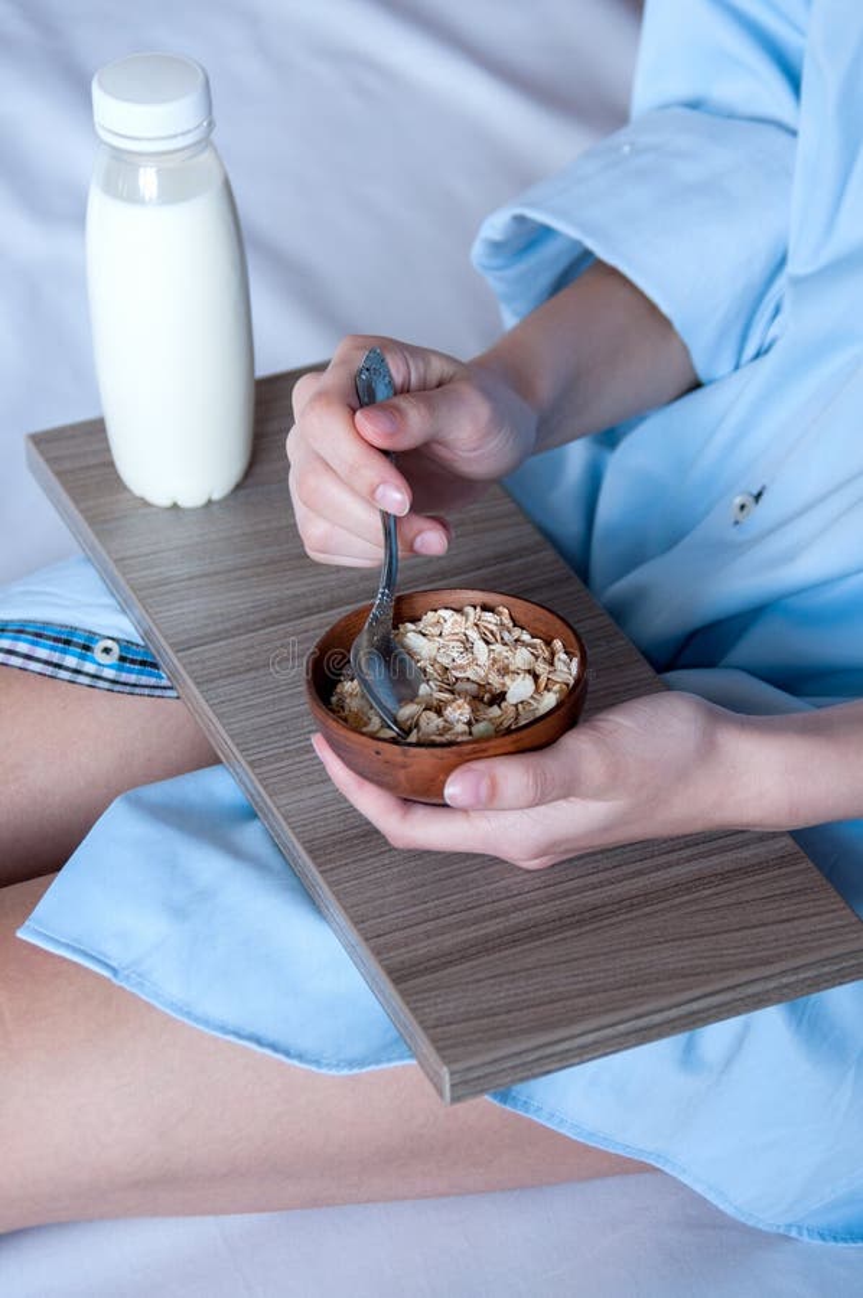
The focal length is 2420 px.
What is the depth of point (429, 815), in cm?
84.9
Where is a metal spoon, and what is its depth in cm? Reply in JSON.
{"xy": [377, 633], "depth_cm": 87.0}
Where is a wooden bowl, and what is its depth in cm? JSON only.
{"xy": [436, 757], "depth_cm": 82.4}
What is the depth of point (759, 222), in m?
1.076
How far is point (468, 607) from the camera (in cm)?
89.4
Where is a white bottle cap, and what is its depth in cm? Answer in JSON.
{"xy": [152, 103], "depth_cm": 94.8}
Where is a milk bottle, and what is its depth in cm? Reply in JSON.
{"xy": [169, 287], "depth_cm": 99.8}
